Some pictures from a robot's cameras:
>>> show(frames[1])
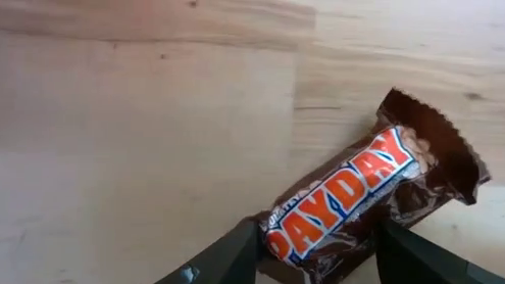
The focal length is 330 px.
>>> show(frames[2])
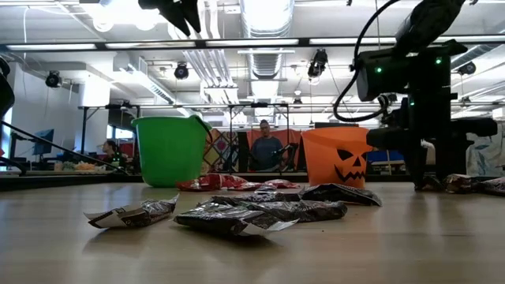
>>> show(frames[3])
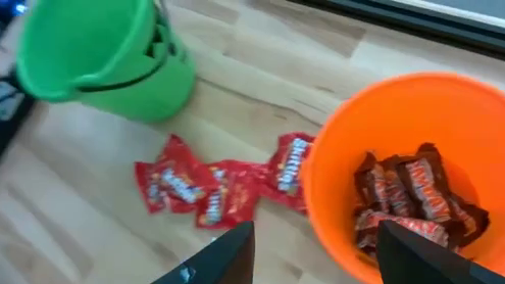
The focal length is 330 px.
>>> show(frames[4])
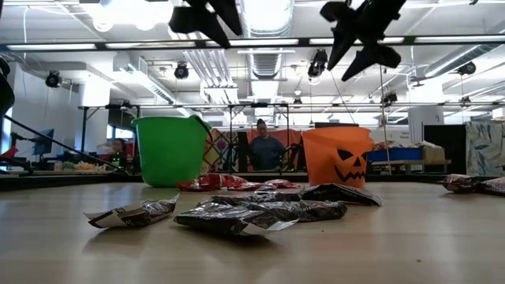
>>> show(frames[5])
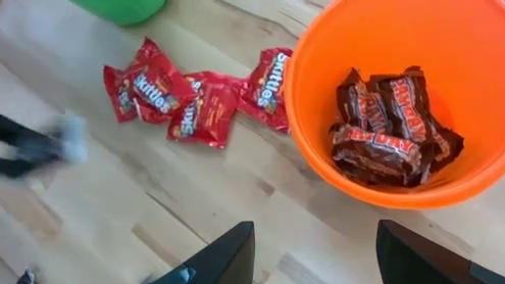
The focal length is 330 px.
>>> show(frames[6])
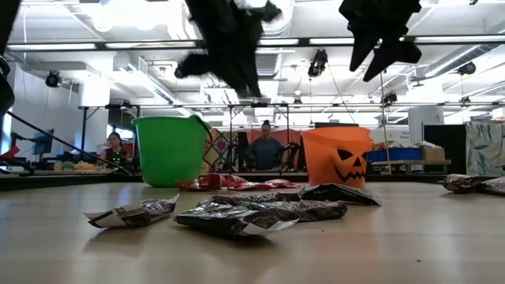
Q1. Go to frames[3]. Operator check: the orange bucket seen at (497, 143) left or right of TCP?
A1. right

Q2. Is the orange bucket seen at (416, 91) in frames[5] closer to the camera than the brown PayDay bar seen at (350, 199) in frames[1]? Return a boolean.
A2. False

